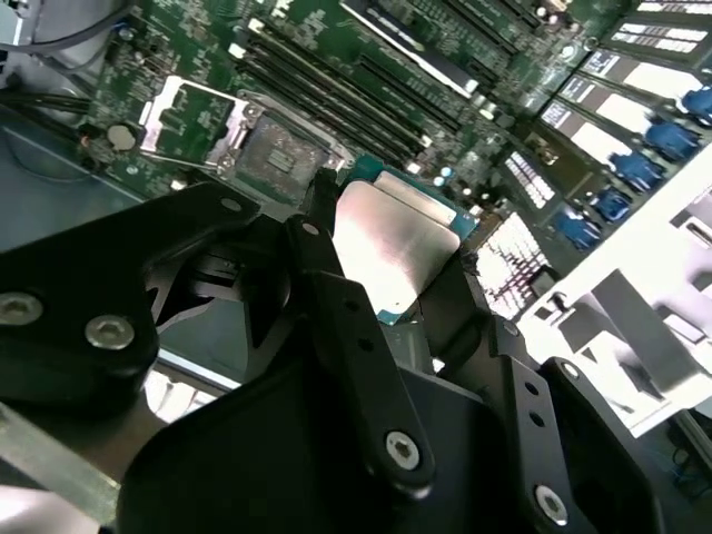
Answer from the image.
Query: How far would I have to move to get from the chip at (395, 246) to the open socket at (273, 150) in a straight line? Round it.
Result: about 23 centimetres
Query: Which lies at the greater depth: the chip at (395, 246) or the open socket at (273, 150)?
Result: the open socket
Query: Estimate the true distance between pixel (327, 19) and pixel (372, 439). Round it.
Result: about 31 centimetres
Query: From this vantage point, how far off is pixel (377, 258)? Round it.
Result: about 15 centimetres
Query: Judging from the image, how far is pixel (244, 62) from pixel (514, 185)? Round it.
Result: about 21 centimetres
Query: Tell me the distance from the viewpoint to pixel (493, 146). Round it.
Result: about 34 centimetres
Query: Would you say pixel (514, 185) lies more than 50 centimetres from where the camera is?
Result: no
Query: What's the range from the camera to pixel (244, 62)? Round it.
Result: about 31 centimetres
